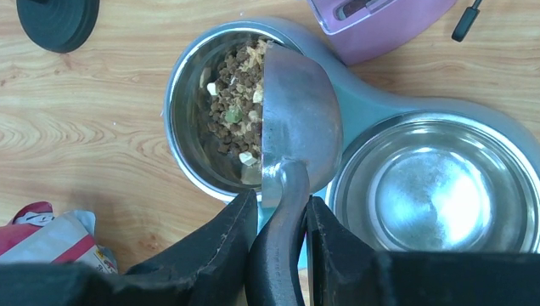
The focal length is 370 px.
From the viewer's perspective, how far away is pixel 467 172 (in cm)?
24.5

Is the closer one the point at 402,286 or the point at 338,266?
the point at 402,286

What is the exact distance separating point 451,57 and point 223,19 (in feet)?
0.647

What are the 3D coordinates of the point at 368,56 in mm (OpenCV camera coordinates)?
(76, -73, 273)

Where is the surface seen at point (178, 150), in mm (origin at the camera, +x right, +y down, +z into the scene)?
(-73, -2, 299)

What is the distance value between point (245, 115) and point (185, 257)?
204 millimetres

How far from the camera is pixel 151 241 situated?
1.275ft

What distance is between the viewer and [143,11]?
1.221ft

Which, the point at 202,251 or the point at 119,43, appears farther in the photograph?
the point at 119,43

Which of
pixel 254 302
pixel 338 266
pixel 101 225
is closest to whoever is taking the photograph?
pixel 338 266

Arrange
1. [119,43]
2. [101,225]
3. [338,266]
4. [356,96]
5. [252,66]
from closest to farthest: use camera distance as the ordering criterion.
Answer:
[338,266], [356,96], [252,66], [119,43], [101,225]

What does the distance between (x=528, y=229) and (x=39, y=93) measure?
1.643ft

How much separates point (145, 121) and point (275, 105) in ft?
0.843

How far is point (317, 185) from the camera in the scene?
161mm

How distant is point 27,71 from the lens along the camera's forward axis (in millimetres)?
452

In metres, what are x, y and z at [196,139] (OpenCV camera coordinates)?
(-0.061, -0.011, 0.310)

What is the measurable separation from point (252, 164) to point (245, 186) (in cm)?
2.3

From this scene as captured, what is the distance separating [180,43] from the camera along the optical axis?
0.357 meters

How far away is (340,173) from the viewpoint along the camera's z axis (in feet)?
0.794

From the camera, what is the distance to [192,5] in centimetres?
34.8

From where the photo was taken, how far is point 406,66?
0.888 feet

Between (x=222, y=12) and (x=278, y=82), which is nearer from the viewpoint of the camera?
(x=278, y=82)

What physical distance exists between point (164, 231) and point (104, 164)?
0.103 meters
